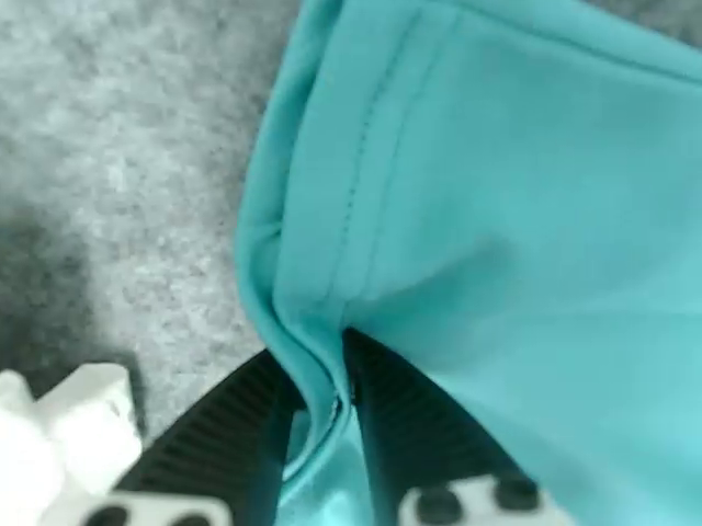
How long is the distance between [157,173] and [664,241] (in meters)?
0.092

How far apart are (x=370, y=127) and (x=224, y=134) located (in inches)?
0.96

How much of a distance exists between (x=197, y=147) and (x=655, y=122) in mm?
76

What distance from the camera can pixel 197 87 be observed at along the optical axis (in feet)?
0.256

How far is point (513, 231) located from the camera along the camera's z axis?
3.63 inches

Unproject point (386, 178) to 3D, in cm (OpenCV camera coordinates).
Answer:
(0.7, -1.5, 8.7)

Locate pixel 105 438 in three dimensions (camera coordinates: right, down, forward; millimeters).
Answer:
(-54, 39, 111)

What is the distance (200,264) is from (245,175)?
0.022 m

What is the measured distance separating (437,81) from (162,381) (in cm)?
8.9

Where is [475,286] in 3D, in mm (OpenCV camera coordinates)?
(26, 5, 100)

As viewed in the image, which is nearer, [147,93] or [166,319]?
[147,93]

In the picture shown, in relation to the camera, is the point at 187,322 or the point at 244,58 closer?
the point at 244,58

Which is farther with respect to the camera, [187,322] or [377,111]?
[187,322]

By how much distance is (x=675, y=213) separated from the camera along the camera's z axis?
3.50 inches

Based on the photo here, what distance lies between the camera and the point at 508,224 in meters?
0.091

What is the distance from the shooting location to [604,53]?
0.075 meters

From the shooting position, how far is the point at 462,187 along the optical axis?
8.8 cm

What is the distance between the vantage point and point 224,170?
8.6cm

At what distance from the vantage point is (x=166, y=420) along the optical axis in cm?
12.5

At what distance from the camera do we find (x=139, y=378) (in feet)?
0.379

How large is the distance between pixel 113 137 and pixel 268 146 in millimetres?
26
